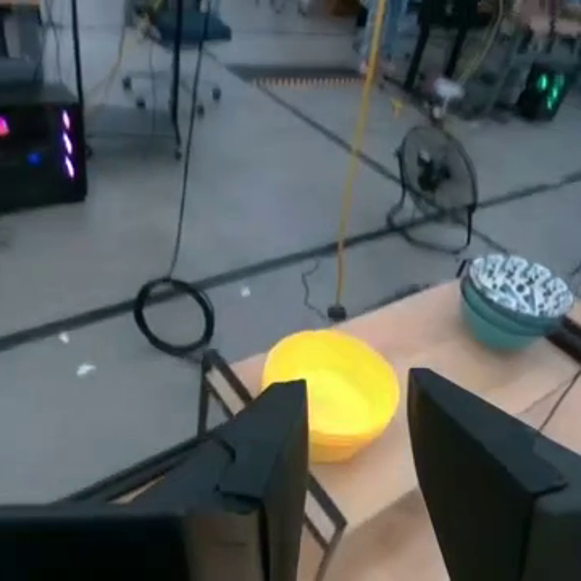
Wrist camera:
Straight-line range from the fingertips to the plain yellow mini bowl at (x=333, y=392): 38.2cm.
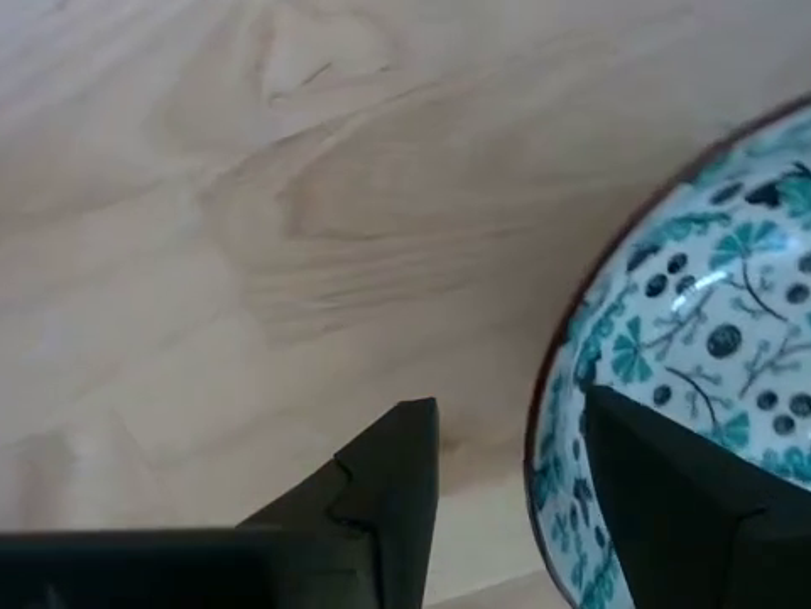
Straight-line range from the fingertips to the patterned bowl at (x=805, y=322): 8.9cm.
